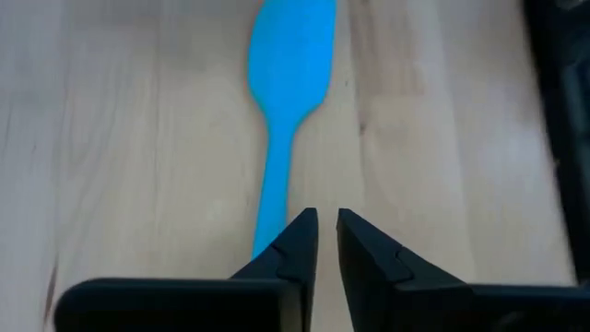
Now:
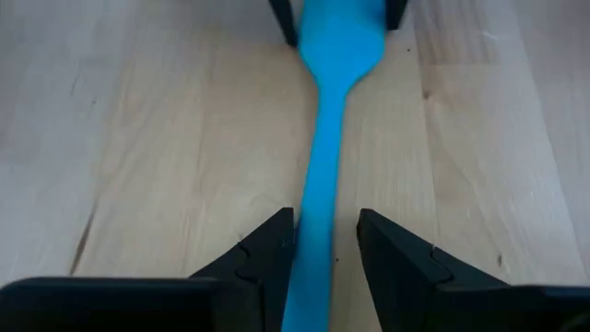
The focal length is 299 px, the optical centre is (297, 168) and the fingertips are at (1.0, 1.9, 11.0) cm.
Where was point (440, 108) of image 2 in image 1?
[374, 141]
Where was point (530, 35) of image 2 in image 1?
[453, 65]
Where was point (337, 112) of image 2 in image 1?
[283, 152]
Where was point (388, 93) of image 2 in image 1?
[328, 128]
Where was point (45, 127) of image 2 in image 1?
out of view
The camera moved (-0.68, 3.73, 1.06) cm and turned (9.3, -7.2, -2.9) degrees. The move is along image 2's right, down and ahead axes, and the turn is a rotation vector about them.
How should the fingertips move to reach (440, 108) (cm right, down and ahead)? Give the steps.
Match in image 1: (374, 141)
Lens distortion: small
With the camera's turn undone = (374, 141) rotated by (-9.3, 7.2, 2.9) degrees = (416, 195)
Disparity in y = 195 - 108 = 87 px
Pixels from centre = 195 - 168 = 27 px
Depth = (focal length * move down - pixels from centre * move ahead) / disparity = (299 * 3.73 - 27 * 1.06) / 87 = (1115.27 - 28.62) / 87 = 1086.65 / 87 = 12.5 cm
Right of the camera = (x - centre x) * depth / focal length = (440 - 297) * 12.5 / 299 = 6.0 cm
Down from the camera = (y - centre y) * depth / focal length = (108 - 168) * 12.5 / 299 = -2.5 cm
From the fingertips = (right, down, depth) - fingertips = (6.0, -2.5, 12.5) - (1.0, 1.9, 11.0) = (5.0, -4.4, 1.5) cm
Is that point where the fingertips would close? no
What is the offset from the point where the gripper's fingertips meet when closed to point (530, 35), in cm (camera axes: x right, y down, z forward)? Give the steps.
Match in image 1: (453, 65)
Lens distortion: small
With the camera's turn undone = (453, 65) rotated by (-9.3, 7.2, 2.9) degrees = (501, 120)
Disparity in y = 120 - 35 = 85 px
Pixels from centre = 120 - 168 = -48 px
Depth = (focal length * move down - pixels from centre * move ahead) / disparity = (299 * 3.73 - (-48) * 1.06) / 85 = (1115.27 - (-50.88)) / 85 = 1166.15 / 85 = 13.7 cm
Right of the camera ~ 10.8 cm
Down from the camera ~ -6.2 cm
From the fingertips = (right, down, depth) - fingertips = (10.8, -6.2, 13.7) - (1.0, 1.9, 11.0) = (9.8, -8.1, 2.7) cm
Is that point where the fingertips would close? no
